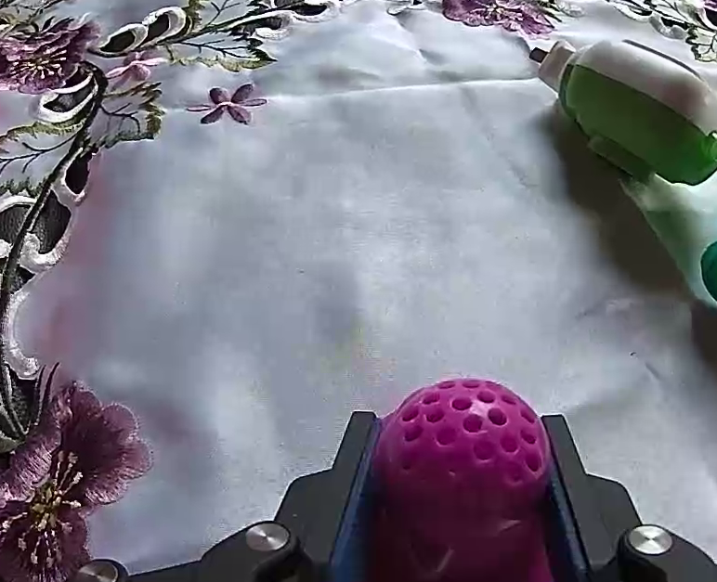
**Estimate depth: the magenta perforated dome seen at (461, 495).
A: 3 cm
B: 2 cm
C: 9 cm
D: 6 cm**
C

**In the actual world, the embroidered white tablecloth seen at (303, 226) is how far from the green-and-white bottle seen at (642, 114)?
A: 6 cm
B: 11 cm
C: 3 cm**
B

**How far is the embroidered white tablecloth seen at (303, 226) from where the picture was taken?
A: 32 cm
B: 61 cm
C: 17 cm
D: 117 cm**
C

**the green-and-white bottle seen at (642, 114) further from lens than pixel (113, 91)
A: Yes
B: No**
B

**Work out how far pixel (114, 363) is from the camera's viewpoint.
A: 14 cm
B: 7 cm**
A

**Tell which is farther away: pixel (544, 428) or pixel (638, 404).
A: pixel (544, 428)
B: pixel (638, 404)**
B

